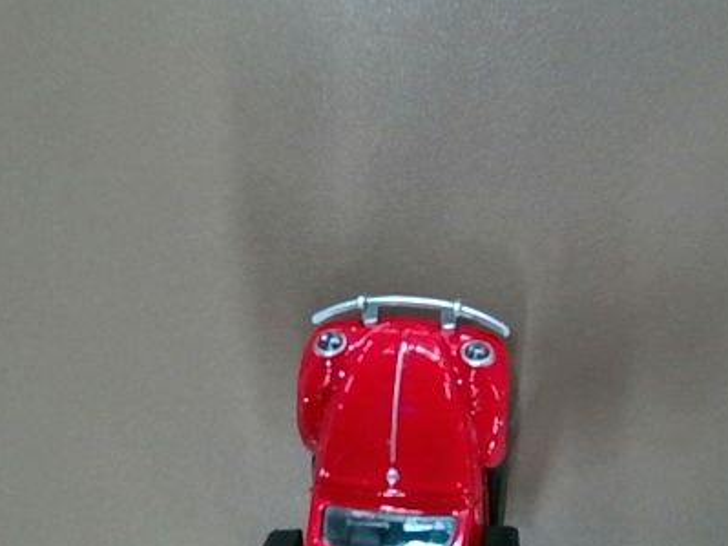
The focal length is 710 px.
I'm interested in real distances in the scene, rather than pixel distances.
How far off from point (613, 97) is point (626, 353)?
2.19 inches

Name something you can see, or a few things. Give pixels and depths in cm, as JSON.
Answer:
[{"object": "toy", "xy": [398, 437], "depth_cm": 13.2}]

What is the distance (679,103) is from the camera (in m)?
0.143

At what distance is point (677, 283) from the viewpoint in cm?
14.8

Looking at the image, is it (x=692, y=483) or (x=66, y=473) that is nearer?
(x=692, y=483)

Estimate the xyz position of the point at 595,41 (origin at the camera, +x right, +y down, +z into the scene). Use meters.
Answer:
(0.048, -0.048, 0.145)

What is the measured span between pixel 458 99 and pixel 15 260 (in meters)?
0.111

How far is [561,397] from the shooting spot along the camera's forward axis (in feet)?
0.513

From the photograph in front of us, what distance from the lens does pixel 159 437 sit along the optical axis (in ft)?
0.580

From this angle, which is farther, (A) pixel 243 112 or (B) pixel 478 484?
(A) pixel 243 112

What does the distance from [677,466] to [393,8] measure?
0.120 m

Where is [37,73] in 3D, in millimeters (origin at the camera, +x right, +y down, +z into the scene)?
(-73, -45, 169)

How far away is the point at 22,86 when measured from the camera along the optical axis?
170 mm

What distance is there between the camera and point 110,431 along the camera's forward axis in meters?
0.179

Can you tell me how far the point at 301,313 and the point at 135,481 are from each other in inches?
2.42

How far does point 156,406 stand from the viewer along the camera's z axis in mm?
176

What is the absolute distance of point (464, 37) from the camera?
0.150 m

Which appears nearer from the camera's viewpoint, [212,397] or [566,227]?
[566,227]
